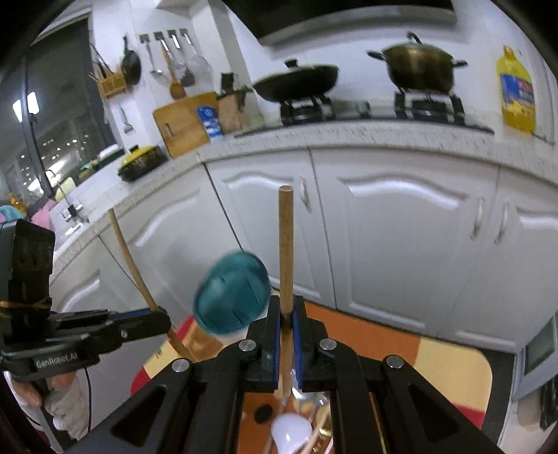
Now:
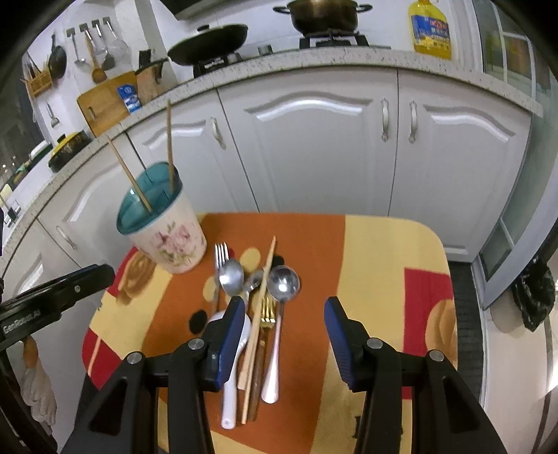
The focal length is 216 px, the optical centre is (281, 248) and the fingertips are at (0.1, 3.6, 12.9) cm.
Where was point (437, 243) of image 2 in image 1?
[488, 378]
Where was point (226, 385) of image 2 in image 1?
out of view
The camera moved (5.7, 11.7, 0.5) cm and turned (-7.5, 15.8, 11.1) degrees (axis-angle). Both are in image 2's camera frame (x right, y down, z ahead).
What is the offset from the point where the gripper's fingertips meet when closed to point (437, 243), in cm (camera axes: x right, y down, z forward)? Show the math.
In image 1: (488, 378)
Lens distortion: too large to triangulate
Depth by eye ~ 25.3 cm
Right of the camera ~ 22.8 cm
Down from the camera ~ -0.7 cm
From the fingertips = (right, down, depth) - fingertips = (22.8, -0.7, 25.3) - (0.1, 3.6, 12.9) = (22.7, -4.3, 12.4) cm
Would the fingertips close on that exact spot? no
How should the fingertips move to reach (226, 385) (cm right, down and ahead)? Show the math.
In image 1: out of view, so can't triangulate
Depth by eye ~ 19.0 cm
Right of the camera ~ -5.8 cm
Down from the camera ~ 14.6 cm
From the fingertips = (right, down, depth) - fingertips = (-5.8, 14.6, 19.0) - (0.1, 3.6, 12.9) = (-5.9, 11.0, 6.1) cm
Would the fingertips close on that exact spot? no
